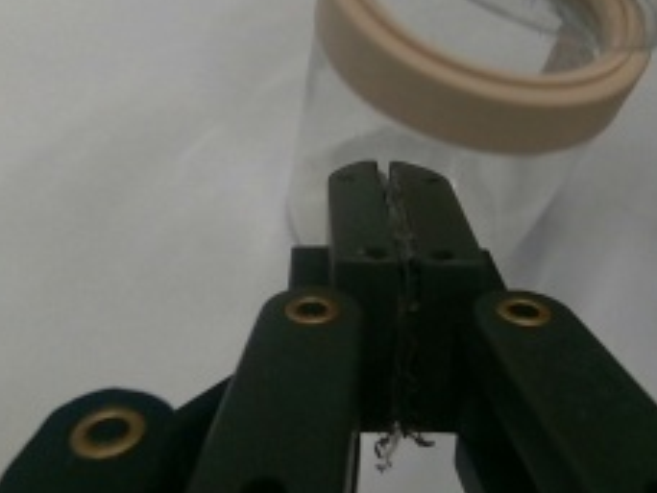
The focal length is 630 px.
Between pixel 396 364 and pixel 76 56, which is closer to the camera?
pixel 396 364

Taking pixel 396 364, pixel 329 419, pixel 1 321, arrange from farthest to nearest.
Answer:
pixel 1 321, pixel 396 364, pixel 329 419

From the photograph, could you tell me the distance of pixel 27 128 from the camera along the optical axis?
8.74 inches

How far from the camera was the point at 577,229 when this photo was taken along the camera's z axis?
23.4cm

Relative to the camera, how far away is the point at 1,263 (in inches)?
7.56

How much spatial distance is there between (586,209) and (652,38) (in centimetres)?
10.1

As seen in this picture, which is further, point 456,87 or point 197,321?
point 197,321

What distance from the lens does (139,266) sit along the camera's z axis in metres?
0.198

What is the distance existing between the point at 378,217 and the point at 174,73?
17.7 cm

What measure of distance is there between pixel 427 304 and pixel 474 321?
11 millimetres

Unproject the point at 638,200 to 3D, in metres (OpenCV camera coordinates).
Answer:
(0.124, -0.019, 0.247)

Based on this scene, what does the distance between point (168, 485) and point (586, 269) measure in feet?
0.648

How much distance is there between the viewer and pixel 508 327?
75 mm

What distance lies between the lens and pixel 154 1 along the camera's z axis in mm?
271

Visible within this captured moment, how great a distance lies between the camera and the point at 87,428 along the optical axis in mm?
62

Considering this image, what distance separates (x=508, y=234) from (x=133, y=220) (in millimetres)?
119

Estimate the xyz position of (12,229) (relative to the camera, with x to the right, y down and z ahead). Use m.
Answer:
(-0.100, -0.006, 0.199)

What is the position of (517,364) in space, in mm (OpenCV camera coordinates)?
(21, 13, 68)

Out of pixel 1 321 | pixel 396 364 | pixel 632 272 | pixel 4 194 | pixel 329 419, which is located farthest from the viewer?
pixel 632 272

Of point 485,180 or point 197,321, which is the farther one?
point 197,321

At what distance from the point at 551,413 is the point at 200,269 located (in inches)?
6.05

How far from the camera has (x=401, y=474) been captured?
174mm

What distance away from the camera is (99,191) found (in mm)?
212
